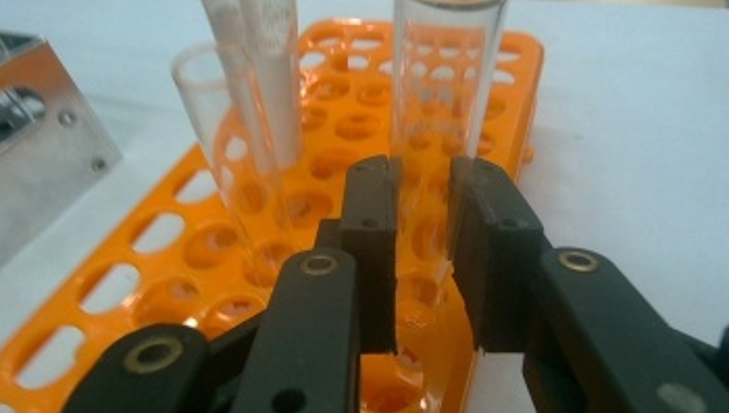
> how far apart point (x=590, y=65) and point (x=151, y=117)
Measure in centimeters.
27.7
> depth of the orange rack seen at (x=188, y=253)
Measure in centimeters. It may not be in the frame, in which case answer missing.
14.6
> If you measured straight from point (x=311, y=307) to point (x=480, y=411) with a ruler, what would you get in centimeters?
11.2
